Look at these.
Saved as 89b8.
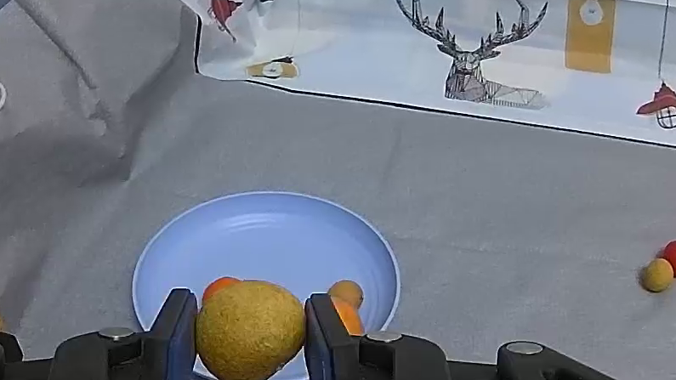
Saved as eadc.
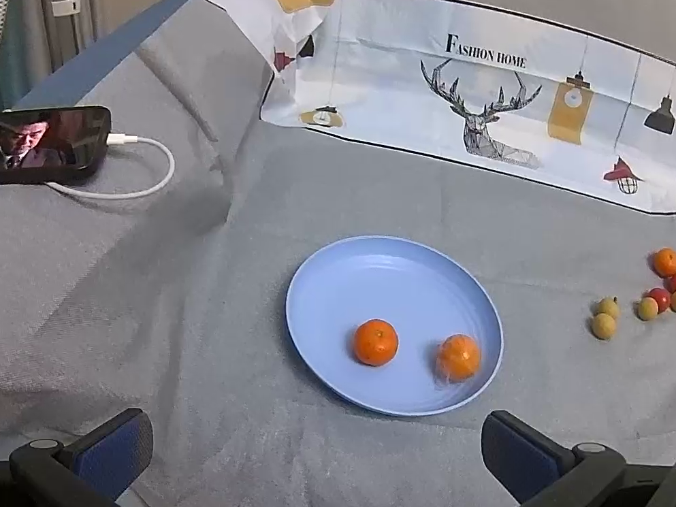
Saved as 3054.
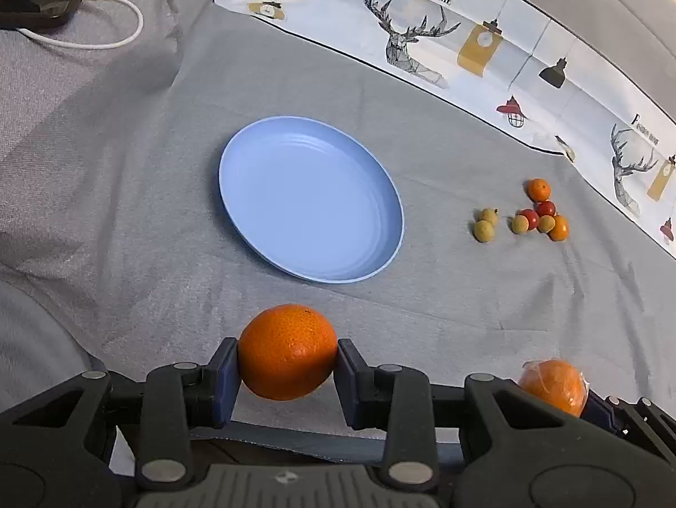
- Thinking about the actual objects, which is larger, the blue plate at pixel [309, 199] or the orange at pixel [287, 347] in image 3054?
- the blue plate
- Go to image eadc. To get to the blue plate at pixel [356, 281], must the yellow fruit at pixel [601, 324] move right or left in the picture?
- left
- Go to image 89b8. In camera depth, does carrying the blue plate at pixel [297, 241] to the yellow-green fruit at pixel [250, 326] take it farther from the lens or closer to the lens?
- closer
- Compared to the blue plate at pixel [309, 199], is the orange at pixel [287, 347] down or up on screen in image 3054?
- down
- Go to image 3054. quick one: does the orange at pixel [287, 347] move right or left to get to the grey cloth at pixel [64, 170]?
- left
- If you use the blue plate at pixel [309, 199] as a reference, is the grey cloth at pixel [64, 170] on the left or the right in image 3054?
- left
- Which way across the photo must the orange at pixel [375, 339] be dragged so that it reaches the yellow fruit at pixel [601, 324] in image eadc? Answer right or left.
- right
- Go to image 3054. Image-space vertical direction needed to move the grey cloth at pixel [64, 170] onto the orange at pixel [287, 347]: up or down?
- down
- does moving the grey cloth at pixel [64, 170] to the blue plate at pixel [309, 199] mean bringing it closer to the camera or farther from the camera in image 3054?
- farther
